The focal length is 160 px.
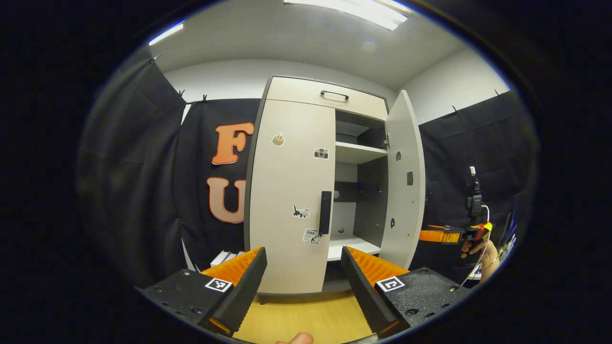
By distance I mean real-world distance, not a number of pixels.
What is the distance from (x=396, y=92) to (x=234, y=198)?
2.974 metres

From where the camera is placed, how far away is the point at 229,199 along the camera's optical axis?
0.861 metres

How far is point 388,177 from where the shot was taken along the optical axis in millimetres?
526

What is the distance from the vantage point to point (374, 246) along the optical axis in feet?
1.781

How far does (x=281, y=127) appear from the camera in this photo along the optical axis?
1.531 feet

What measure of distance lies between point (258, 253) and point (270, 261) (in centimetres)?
35.3

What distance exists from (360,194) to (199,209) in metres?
1.014

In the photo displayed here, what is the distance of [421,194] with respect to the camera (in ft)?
1.038

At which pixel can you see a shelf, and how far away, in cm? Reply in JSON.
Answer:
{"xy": [358, 153], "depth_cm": 58.3}

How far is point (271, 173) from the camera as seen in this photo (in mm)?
440

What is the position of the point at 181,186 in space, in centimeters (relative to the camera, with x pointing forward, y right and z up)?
(75.6, -80.3, -8.3)

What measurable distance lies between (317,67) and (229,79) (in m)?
1.229

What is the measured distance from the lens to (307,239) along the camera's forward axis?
1.433 feet

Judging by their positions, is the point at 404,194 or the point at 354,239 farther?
the point at 354,239

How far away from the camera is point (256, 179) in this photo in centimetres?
42.8

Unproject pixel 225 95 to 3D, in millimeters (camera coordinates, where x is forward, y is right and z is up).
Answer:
(1307, -870, 997)

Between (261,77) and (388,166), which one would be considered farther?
(261,77)

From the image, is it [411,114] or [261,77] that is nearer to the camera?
[411,114]
